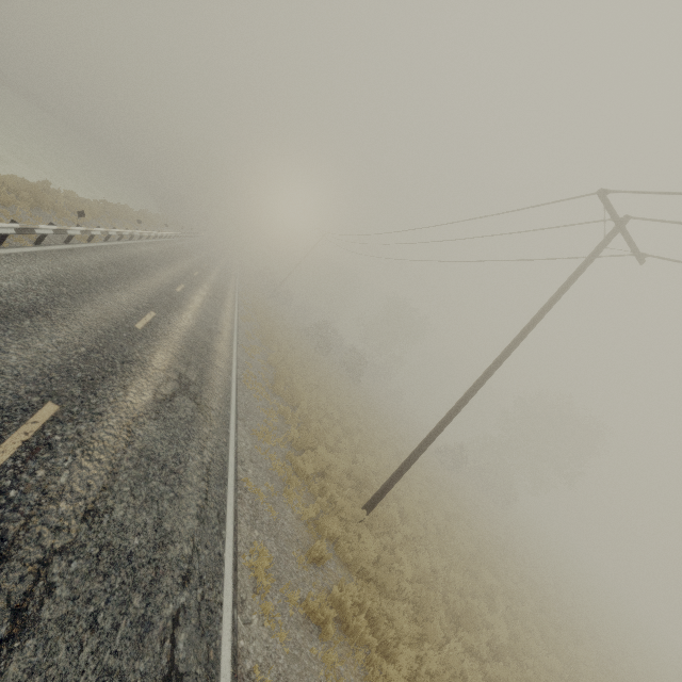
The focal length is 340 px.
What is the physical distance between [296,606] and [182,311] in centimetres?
1251

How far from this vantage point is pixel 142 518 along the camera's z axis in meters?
5.20

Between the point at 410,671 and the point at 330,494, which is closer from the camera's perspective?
the point at 410,671

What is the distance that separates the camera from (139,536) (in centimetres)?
492

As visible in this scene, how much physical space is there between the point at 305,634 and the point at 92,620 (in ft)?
11.7

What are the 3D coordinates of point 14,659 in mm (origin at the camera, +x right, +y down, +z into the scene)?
(-2946, 2869, 3076)

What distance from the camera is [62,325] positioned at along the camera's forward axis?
7.88 m

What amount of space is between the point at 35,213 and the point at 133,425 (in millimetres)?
12372

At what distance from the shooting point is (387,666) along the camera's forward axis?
584cm

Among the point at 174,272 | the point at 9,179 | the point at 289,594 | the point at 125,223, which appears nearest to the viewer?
the point at 289,594

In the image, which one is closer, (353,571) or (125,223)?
(353,571)

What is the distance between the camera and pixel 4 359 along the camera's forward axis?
19.2ft

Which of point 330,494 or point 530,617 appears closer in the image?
point 330,494

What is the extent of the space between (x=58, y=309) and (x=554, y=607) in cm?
2372

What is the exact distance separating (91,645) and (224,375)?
9329 mm

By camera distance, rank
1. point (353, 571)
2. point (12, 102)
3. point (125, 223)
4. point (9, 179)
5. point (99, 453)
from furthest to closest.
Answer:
point (12, 102) → point (125, 223) → point (9, 179) → point (353, 571) → point (99, 453)

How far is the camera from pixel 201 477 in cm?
697

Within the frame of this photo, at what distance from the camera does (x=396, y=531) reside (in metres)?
12.0
